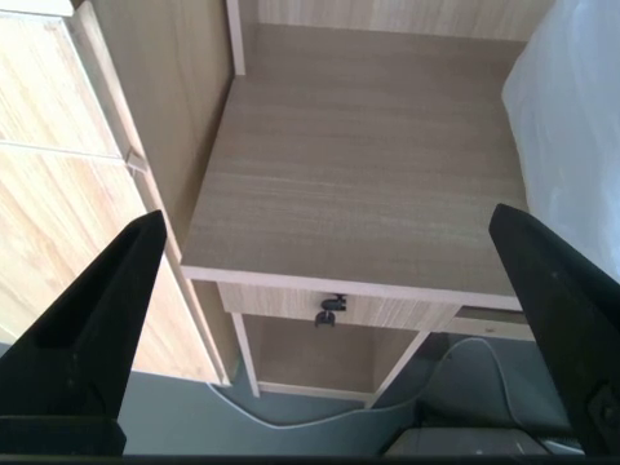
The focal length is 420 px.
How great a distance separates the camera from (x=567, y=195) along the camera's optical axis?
39.0cm

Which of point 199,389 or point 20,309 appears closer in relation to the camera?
point 20,309

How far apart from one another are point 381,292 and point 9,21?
0.370m

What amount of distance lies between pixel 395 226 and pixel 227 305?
22.7cm

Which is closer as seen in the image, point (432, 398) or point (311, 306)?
point (311, 306)

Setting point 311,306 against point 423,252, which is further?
point 311,306

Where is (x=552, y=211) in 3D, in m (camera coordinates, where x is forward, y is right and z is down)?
(0.412, 0.223, -0.019)

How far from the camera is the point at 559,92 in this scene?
415 millimetres

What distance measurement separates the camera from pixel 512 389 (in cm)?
105.8

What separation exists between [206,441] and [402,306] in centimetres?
69.0

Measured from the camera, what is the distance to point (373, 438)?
0.977 meters

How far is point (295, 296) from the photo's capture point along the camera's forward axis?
481 mm

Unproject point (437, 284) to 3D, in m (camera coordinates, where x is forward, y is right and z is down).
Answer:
(0.431, 0.124, 0.052)

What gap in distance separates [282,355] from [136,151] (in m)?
0.676

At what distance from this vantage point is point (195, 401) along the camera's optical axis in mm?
998

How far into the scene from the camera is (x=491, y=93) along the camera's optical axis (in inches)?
24.28

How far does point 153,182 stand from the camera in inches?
15.98
